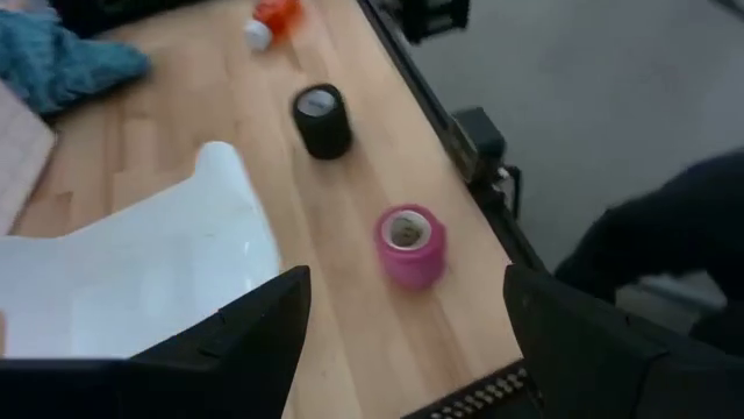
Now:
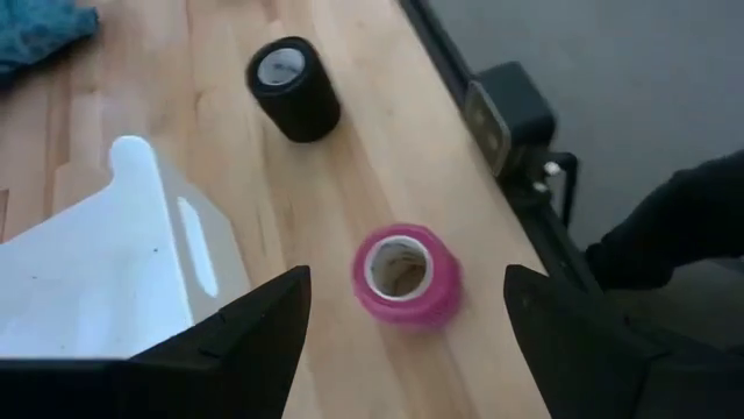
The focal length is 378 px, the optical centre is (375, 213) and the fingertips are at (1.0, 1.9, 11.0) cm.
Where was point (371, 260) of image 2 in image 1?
[388, 225]
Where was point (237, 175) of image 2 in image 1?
[272, 182]
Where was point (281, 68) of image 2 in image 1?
[314, 104]
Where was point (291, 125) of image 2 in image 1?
[320, 145]
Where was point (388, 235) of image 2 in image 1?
[400, 210]
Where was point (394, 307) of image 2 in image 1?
[404, 254]
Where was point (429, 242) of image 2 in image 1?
[428, 215]
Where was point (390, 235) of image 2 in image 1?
[401, 210]
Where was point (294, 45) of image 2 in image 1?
[326, 89]
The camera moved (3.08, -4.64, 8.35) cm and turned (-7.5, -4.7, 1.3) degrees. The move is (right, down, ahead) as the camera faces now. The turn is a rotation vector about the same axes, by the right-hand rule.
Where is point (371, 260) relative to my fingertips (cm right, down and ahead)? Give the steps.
Same point in image 1: (388, 225)
Lens distortion: small
Corrected for the turn = (388, 225) rotated by (7.5, 4.7, -1.3) degrees = (419, 175)
Shift in y = 175 - 260 = -85 px
Pixels from centre = 175 - 213 = -38 px
Depth = (focal length * move down - pixels from centre * move ahead) / shift = (378 * (-4.64) - (-38) * 8.35) / (-85) = (-1753.92 - (-317.3)) / (-85) = -1436.62 / (-85) = 16.9 cm
Right of the camera = (x - centre x) * depth / focal length = (371 - 375) * 16.9 / 378 = -0.2 cm
Down from the camera = (y - centre y) * depth / focal length = (260 - 213) * 16.9 / 378 = 2.1 cm
From the fingertips = (right, down, depth) - fingertips = (-0.2, 2.1, 16.9) - (1.0, 1.9, 11.0) = (-1.2, 0.2, 5.9) cm
Is that point where the fingertips would close? no
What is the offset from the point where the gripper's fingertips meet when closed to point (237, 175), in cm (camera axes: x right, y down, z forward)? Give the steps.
Same point in image 1: (272, 182)
Lens distortion: small
Corrected for the turn = (272, 182) rotated by (7.5, 4.7, -1.3) degrees = (302, 134)
Shift in x = 302 - 237 = 65 px
Pixels from centre = 302 - 375 = -73 px
Depth = (focal length * move right - pixels from centre * move ahead) / shift = (378 * 3.08 - (-73) * 8.35) / 65 = (1164.24 - (-609.55)) / 65 = 1773.79 / 65 = 27.3 cm
Right of the camera = (x - centre x) * depth / focal length = (237 - 375) * 27.3 / 378 = -10.0 cm
Down from the camera = (y - centre y) * depth / focal length = (175 - 213) * 27.3 / 378 = -2.7 cm
From the fingertips = (right, down, depth) - fingertips = (-10.0, -2.7, 27.3) - (1.0, 1.9, 11.0) = (-11.0, -4.6, 16.3) cm
Is that point where the fingertips would close? no
